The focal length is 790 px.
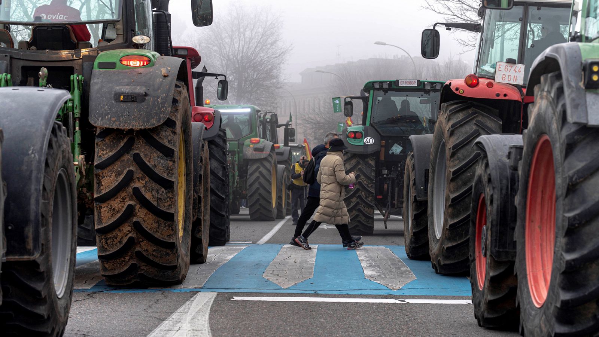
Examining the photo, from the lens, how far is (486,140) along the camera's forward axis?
5.08 m

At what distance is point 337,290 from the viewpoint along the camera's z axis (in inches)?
261

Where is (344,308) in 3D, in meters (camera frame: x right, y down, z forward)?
(0.33, 1.02, 5.76)

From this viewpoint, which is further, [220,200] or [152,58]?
[220,200]

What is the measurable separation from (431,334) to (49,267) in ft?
7.70

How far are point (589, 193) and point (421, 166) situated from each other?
589cm

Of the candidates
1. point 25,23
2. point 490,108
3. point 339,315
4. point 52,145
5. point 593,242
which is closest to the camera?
point 593,242

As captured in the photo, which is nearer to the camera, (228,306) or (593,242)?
(593,242)

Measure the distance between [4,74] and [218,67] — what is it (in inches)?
2322

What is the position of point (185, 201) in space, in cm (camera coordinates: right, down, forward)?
(-105, 30, 730)

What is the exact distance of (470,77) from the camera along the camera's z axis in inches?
295

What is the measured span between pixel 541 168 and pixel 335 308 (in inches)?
89.5

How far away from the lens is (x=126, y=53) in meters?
6.16

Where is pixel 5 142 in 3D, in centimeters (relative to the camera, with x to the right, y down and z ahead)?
(-133, -12, 357)

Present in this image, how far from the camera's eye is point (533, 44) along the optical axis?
8.21 m

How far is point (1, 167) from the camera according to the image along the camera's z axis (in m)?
3.44

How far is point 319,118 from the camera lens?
67375 mm

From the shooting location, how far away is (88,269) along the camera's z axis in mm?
7855

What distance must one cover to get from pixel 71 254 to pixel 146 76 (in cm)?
204

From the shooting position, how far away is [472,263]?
17.3 ft

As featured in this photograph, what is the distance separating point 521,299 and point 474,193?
3.91 ft

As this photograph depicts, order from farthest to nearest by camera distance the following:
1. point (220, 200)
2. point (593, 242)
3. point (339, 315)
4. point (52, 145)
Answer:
point (220, 200) → point (339, 315) → point (52, 145) → point (593, 242)
